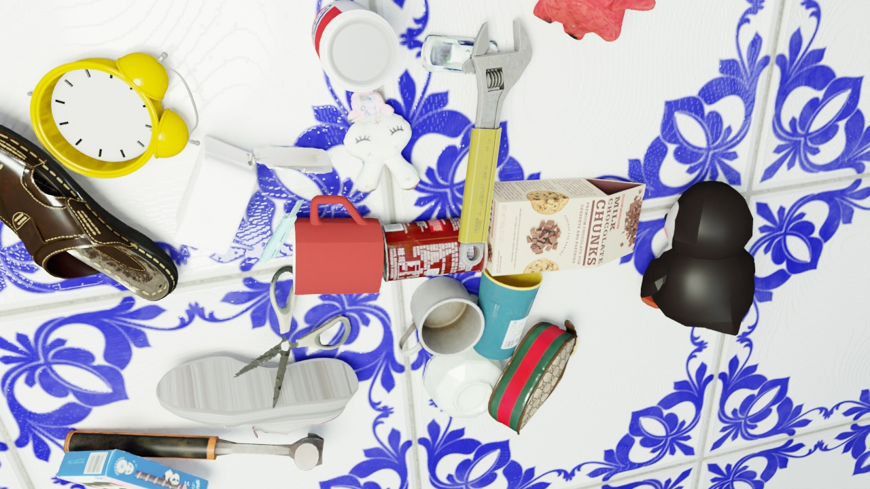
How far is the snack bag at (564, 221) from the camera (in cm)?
77.7
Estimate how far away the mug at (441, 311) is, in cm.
79.3
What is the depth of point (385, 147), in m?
0.68
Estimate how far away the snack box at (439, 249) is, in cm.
74.8
